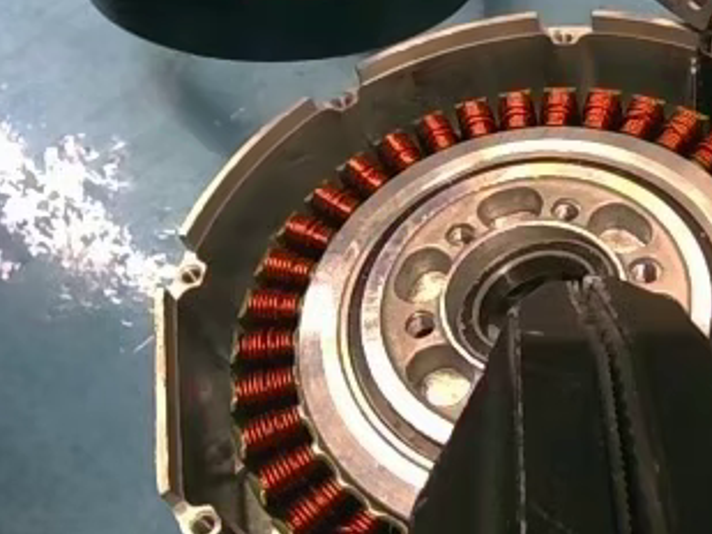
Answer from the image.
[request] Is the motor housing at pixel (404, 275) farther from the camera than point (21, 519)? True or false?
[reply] False.
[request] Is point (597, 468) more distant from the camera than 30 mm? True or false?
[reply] True.
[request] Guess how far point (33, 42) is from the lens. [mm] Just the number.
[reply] 228
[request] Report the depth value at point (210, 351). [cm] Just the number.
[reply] 12.7
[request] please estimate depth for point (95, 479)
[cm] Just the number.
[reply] 15.3
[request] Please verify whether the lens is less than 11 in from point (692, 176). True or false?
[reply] True.
